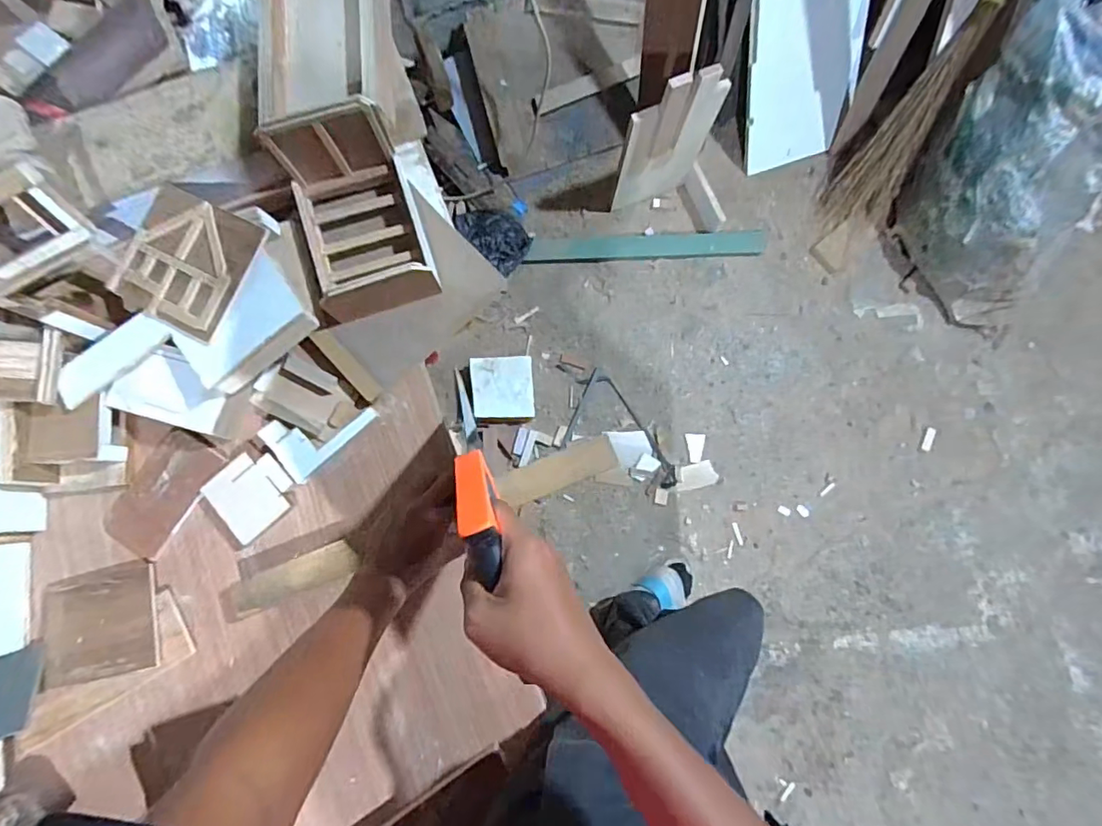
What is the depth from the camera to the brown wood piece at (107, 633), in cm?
55.7
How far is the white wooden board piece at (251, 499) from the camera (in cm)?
57.5
